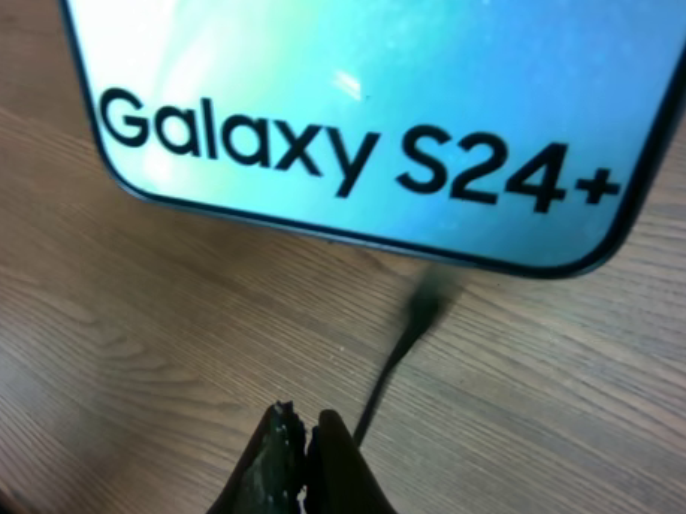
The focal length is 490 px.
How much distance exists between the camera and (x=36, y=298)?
1.637 feet

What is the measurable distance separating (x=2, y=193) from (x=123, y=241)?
207 millimetres

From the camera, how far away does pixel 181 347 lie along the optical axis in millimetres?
432

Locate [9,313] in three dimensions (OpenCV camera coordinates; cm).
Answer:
(-36.5, 6.2, 50.7)

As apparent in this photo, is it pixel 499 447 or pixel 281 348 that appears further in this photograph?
pixel 281 348

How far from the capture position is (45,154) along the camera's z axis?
1.782 ft

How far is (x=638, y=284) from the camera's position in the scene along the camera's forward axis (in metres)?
0.33

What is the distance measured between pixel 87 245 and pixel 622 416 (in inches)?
19.40

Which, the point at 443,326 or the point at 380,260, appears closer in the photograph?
the point at 443,326

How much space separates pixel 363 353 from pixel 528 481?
5.52 inches

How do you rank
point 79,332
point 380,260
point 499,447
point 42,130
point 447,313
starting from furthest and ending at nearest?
point 42,130
point 79,332
point 380,260
point 447,313
point 499,447

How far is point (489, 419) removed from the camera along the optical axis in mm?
344

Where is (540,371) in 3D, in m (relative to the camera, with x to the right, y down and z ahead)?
(0.135, 0.078, 0.341)

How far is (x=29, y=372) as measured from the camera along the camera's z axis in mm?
481

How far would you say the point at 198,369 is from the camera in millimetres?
422

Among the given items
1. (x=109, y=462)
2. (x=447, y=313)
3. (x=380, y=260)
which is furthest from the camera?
(x=109, y=462)

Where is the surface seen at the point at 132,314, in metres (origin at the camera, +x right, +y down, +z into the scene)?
(-0.204, 0.056, 0.456)

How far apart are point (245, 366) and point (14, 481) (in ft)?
0.92

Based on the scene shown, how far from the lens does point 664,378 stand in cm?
31.8

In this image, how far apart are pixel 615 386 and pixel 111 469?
41.5cm

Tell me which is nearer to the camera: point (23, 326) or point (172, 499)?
point (172, 499)

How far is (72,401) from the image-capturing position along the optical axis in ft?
1.50

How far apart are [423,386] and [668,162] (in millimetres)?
231
